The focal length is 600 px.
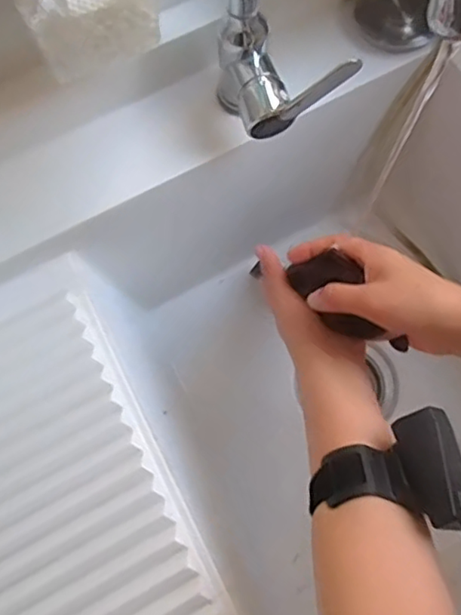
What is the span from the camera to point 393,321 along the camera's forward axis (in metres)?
0.418

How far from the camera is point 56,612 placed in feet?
1.493

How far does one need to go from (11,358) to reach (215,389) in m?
0.227

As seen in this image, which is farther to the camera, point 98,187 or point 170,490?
point 98,187

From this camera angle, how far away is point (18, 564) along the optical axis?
1.523 feet

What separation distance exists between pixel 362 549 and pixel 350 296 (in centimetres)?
16.4

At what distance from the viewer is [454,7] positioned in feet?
0.751

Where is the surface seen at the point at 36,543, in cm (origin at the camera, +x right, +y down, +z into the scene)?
(-14.8, 17.9, 47.1)

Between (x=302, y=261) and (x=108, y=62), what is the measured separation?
0.697 feet

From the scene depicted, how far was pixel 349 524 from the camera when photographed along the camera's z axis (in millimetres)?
373

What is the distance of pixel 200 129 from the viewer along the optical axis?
523 millimetres

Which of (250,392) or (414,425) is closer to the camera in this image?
(414,425)

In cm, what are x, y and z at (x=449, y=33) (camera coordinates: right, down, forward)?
(9.0, -11.3, 23.8)

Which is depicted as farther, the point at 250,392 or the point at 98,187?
the point at 250,392

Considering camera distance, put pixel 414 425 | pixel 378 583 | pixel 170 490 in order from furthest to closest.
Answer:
pixel 170 490 > pixel 414 425 > pixel 378 583

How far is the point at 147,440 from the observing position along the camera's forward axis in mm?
469

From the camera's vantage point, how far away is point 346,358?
45.4cm

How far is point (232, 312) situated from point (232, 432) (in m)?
0.130

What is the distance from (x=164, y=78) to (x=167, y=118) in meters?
0.036

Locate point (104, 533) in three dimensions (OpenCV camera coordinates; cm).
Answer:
(-9.6, 17.1, 47.1)

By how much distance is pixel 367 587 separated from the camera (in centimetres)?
34.4

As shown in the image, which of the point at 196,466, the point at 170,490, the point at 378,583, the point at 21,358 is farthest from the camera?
the point at 196,466

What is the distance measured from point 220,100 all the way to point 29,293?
0.786 ft
